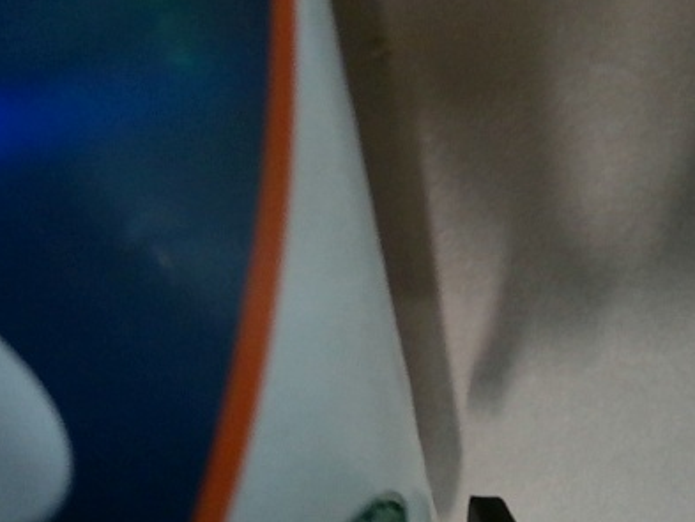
How much distance separates the camera from the point at (78, 135)? Answer in a sentence. -> Seen from the camera, the point at (78, 135) lies at a depth of 93 mm.
How much distance separates the camera from the point at (473, 52)? Answer in a sentence. -> Seen from the camera, the point at (473, 52) lies at a depth of 101 mm.
How much distance separates the camera from the point at (478, 468)? Answer in a sentence. -> Seen from the camera, the point at (478, 468) lies at a depth of 179 mm.
